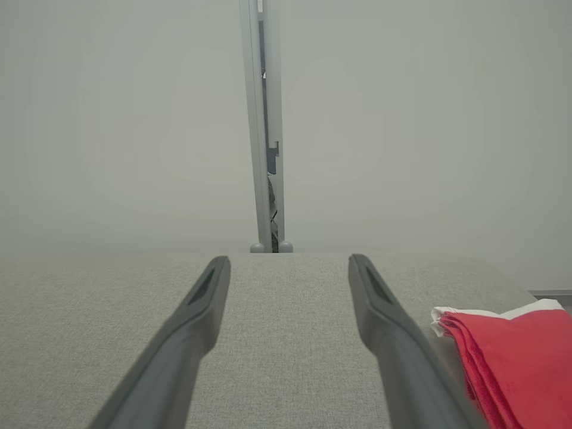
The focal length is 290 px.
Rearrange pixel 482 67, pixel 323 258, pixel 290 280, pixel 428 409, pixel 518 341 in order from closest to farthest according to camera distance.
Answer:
pixel 428 409 → pixel 518 341 → pixel 290 280 → pixel 323 258 → pixel 482 67

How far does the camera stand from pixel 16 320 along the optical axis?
1.071 ft

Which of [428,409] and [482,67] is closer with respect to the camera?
[428,409]

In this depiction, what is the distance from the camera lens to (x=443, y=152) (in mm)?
704

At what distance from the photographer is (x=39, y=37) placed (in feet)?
2.046

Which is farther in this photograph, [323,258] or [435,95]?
[435,95]

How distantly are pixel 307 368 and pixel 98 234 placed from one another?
29.61 inches

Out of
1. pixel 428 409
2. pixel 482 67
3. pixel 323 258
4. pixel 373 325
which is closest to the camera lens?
pixel 428 409

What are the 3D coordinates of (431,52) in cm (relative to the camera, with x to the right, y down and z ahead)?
(30.1, -33.7, 63.1)

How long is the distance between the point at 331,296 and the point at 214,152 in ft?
1.602

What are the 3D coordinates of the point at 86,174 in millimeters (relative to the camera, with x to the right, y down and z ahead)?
(-496, -99, 729)

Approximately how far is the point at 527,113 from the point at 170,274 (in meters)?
0.817

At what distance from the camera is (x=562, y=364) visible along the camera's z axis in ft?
0.730

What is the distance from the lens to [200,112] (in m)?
0.683

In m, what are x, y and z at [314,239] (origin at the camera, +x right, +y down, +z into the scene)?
(0.076, 0.068, 0.802)

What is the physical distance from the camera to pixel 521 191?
0.730 metres

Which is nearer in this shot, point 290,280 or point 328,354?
point 328,354

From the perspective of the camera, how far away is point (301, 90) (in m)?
0.668

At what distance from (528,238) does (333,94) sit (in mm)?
650

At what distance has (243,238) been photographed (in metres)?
0.798

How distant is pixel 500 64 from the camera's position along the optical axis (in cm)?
63.4

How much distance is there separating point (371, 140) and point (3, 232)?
3.286 feet

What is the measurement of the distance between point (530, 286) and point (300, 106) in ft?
2.731
